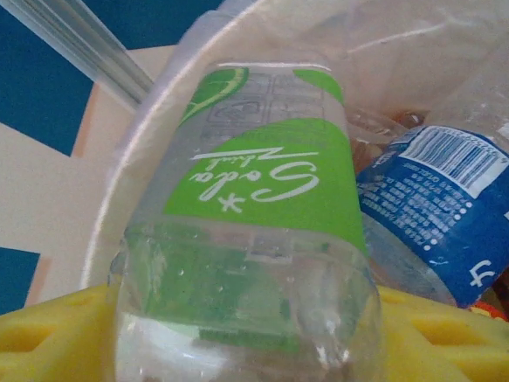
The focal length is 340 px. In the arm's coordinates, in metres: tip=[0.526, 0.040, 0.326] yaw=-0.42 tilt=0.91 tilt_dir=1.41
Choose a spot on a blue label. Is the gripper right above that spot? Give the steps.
Blue label: at (439, 198)
Spot straight below the gripper: (235, 299)
Gap right in the image: about 0.061 m
Gap up in the image: about 0.030 m
Image right, in the arm's axes = (cos(yaw), sin(yaw)) = (cos(-0.42), sin(-0.42)) = (0.913, -0.408)
Image up, in the arm's axes = (-sin(yaw), cos(yaw)) = (0.408, 0.913)
Move = gap right * image right + gap up * image up = 0.061 * (0.913, -0.408) + 0.030 * (0.408, 0.913) = (0.068, 0.003) m
New position = tip + move = (0.526, 0.040) + (0.068, 0.003) = (0.594, 0.043) m
Length of the move = sqrt(0.068^2 + 0.003^2) = 0.068 m
Lined up (within 0.02 m)? 0.068 >= 0.02, so no
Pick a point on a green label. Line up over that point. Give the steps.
Green label: at (264, 190)
Spot straight below the gripper: (235, 299)
Gap right in the image: about 0.014 m
Gap up in the image: about 0.023 m
Image right, in the arm's axes = (cos(yaw), sin(yaw)) = (cos(-0.42), sin(-0.42)) = (0.913, -0.408)
Image up, in the arm's axes = (-sin(yaw), cos(yaw)) = (0.408, 0.913)
Move = gap right * image right + gap up * image up = 0.014 * (0.913, -0.408) + 0.023 * (0.408, 0.913) = (0.022, 0.015) m
New position = tip + move = (0.526, 0.040) + (0.022, 0.015) = (0.548, 0.055) m
Length of the move = sqrt(0.022^2 + 0.015^2) = 0.027 m
Lined up already (within 0.02 m)? 0.027 >= 0.02, so no
